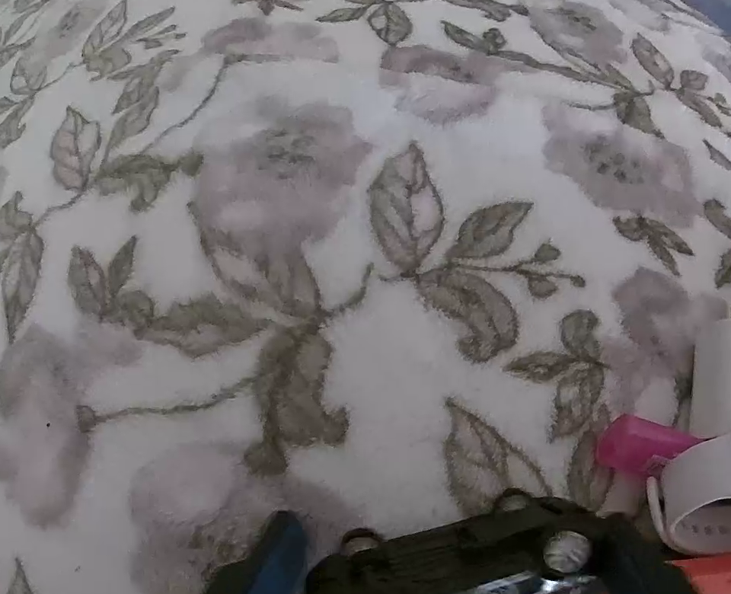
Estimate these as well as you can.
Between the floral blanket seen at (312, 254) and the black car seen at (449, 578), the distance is 0.101m.
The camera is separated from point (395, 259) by 0.147m.
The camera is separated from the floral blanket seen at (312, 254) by 0.147m.
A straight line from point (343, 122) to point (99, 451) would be 0.139m long.
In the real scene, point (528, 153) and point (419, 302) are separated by 0.078m, point to point.
